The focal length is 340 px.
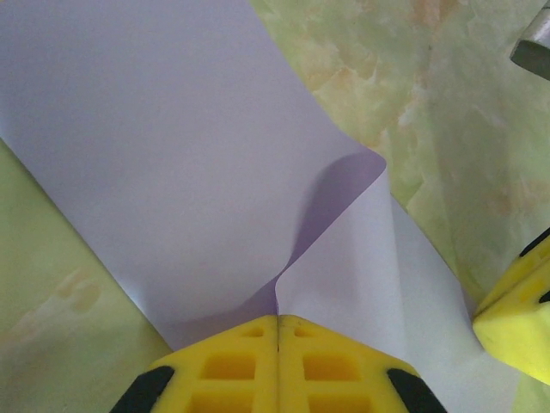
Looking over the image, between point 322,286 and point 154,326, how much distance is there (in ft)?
0.171

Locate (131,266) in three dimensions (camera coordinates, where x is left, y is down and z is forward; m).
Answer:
(0.038, 0.016, 0.089)

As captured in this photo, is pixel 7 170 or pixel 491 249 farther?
pixel 491 249

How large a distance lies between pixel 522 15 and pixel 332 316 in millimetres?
297

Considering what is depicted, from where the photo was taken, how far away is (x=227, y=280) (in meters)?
0.098

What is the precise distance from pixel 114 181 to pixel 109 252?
2.0 centimetres

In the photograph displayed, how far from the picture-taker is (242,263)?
10.1cm

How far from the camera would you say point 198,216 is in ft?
0.328

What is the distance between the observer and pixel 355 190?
0.413 feet

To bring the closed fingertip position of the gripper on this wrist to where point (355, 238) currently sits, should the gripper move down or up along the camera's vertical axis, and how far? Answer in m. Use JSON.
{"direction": "up", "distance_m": 0.018}

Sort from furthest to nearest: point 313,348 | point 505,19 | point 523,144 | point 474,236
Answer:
point 505,19, point 523,144, point 474,236, point 313,348

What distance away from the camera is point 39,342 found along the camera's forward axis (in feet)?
0.250

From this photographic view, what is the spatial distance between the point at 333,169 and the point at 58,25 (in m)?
0.099

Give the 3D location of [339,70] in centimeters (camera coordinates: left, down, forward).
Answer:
(-2.8, -6.0, 14.9)

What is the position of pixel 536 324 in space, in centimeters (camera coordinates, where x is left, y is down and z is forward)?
(-8.1, 3.7, 10.3)

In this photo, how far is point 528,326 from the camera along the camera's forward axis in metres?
0.106

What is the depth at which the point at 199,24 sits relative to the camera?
4.86 inches

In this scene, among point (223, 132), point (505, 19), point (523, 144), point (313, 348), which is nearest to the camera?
point (313, 348)

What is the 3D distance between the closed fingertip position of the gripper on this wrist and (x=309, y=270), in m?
0.020

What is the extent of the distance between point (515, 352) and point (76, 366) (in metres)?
0.137

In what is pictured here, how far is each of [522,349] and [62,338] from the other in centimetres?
14.0

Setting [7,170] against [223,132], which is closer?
[7,170]

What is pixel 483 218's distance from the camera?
16.0 cm

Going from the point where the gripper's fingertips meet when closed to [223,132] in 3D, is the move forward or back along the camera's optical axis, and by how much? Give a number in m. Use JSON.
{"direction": "forward", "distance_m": 0.018}

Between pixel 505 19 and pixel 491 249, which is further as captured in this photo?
pixel 505 19

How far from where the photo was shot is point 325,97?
14.0cm

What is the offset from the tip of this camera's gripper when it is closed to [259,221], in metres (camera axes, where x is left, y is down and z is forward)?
(0.006, -0.025, 0.013)
